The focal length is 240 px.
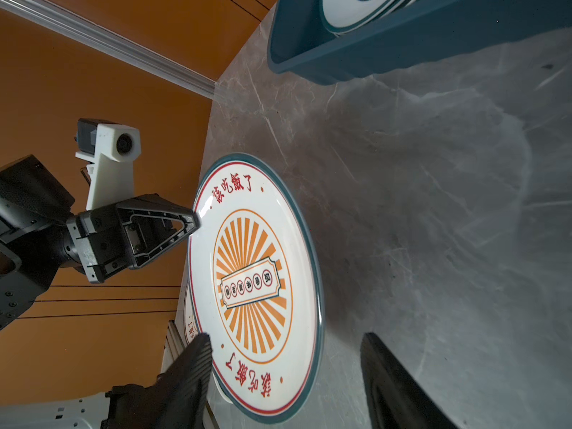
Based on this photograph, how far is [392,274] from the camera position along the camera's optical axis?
0.184 metres

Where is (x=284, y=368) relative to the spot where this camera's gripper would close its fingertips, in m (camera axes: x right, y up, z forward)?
(0.000, -0.045, 0.062)

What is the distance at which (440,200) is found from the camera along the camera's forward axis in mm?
163

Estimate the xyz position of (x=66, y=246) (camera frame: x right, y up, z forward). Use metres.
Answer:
(-0.234, -0.031, 0.255)

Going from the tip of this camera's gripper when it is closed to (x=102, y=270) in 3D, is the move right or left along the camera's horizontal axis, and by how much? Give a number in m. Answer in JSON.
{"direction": "left", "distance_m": 0.177}

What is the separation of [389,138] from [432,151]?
4.1cm

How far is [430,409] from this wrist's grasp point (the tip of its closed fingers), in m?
0.051

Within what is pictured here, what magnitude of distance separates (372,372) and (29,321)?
2.857ft

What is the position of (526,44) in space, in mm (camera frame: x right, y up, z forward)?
(139, 91, 137)

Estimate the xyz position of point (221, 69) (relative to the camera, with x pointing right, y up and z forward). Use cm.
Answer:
(-19.6, 41.6, 72.3)

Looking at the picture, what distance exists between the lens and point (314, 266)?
5.24 inches

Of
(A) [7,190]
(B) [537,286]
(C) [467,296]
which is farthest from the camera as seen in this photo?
(A) [7,190]

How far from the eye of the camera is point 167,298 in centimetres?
76.6

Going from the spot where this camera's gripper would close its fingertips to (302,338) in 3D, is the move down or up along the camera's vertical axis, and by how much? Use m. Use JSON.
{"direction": "down", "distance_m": 0.020}

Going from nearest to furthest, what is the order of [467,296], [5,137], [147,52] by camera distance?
[467,296]
[5,137]
[147,52]

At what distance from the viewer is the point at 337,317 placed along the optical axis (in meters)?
0.221

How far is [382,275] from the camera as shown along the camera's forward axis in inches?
7.50

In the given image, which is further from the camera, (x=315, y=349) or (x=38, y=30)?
(x=38, y=30)

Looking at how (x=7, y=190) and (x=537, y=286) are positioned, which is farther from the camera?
(x=7, y=190)

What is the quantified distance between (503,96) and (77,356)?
0.961 meters

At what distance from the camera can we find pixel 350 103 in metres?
0.247

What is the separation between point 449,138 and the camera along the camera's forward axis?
0.539 feet

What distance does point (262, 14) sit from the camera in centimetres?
50.6

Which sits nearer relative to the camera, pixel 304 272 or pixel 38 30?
pixel 304 272

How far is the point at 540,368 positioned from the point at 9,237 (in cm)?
41.6

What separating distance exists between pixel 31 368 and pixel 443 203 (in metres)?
0.942

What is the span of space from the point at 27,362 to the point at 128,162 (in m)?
0.707
